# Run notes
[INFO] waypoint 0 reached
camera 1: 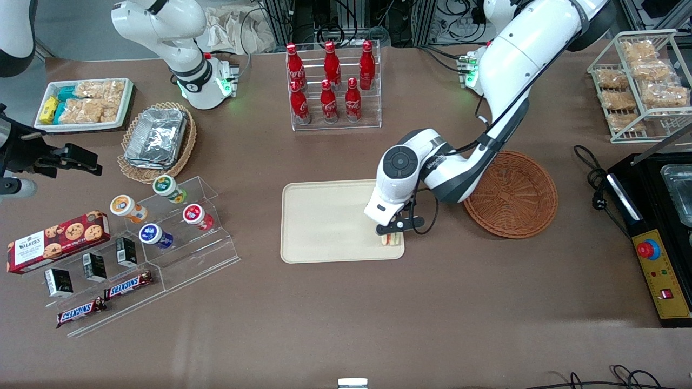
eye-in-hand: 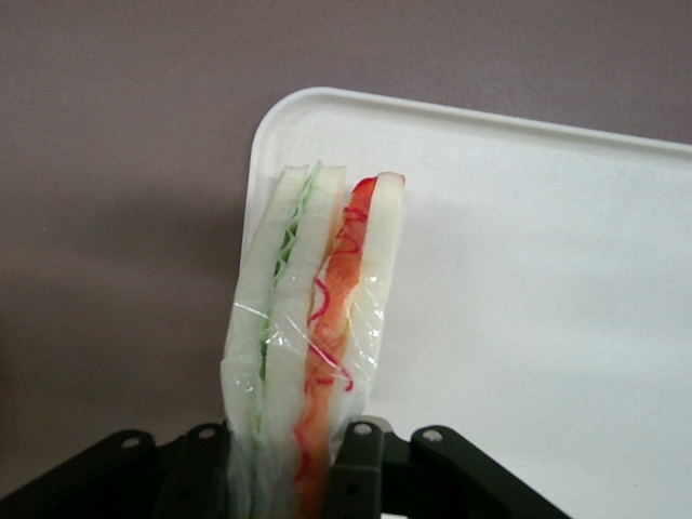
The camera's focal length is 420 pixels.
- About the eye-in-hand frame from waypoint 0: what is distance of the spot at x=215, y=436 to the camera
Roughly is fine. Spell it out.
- twelve centimetres
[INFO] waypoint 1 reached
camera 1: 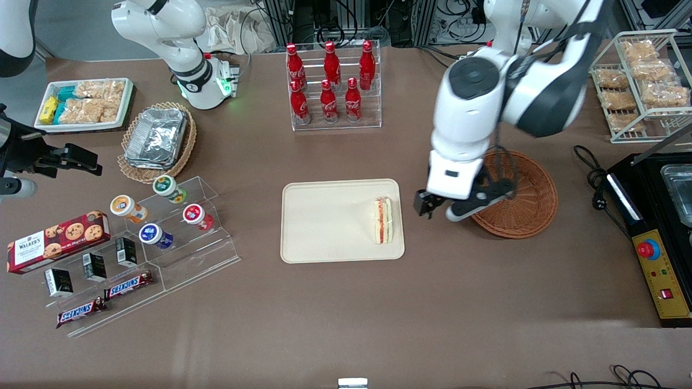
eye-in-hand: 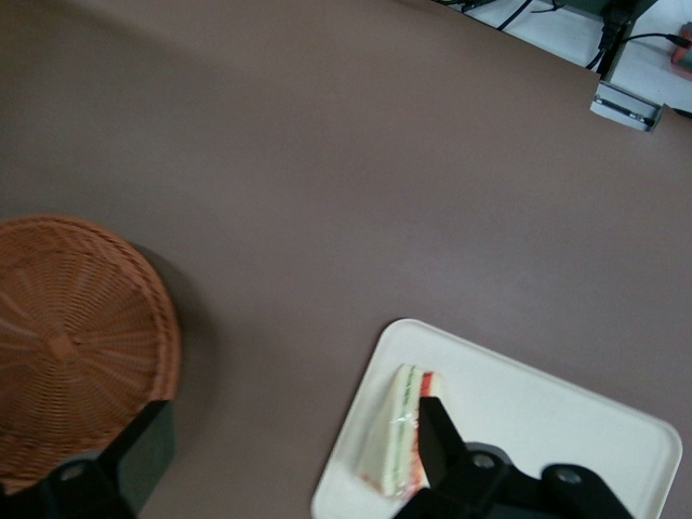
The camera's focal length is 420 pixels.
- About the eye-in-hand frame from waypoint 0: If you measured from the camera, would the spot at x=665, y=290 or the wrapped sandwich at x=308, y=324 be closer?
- the wrapped sandwich at x=308, y=324
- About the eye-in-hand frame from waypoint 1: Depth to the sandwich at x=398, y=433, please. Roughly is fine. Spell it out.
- forty-eight centimetres
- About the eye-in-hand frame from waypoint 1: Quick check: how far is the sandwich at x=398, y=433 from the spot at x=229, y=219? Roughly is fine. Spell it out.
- thirty-two centimetres
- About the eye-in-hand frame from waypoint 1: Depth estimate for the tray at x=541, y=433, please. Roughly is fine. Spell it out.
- forty-nine centimetres
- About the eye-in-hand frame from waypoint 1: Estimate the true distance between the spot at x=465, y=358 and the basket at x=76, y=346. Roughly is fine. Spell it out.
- forty-five centimetres
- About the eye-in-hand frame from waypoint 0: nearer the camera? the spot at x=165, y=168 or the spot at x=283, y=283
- the spot at x=283, y=283
